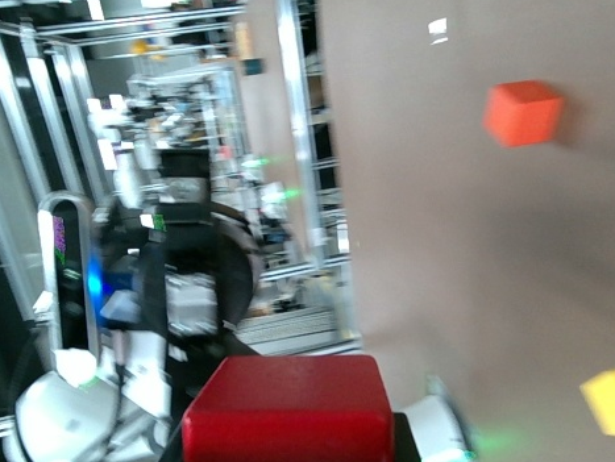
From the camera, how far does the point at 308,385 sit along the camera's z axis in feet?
0.470

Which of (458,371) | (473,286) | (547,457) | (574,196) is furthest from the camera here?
(458,371)

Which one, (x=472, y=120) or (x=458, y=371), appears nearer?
(x=472, y=120)

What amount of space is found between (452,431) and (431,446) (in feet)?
0.163

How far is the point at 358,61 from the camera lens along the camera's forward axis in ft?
3.707

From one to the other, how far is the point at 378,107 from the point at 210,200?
81.7cm

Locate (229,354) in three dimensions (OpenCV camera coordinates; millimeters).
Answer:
(-45, 72, 297)

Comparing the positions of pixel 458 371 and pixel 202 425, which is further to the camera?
pixel 458 371

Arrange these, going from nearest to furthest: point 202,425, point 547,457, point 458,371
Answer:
point 202,425
point 547,457
point 458,371

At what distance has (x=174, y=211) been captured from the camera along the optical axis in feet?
0.947

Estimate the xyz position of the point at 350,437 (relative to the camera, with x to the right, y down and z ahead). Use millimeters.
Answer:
(11, 50, 121)

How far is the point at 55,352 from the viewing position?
0.363 meters

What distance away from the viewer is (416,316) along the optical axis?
41.57 inches

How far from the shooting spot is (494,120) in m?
0.537

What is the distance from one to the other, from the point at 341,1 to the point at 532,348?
886mm

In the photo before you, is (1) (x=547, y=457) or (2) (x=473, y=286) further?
(2) (x=473, y=286)

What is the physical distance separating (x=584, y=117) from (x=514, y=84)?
0.083 meters

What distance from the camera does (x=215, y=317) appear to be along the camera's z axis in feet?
0.963

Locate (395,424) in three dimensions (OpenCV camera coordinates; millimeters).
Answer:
(25, 55, 141)

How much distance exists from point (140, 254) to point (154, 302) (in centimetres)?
3.0

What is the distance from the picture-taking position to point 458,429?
3.016ft

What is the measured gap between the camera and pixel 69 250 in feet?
1.182

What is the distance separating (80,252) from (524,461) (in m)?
0.668
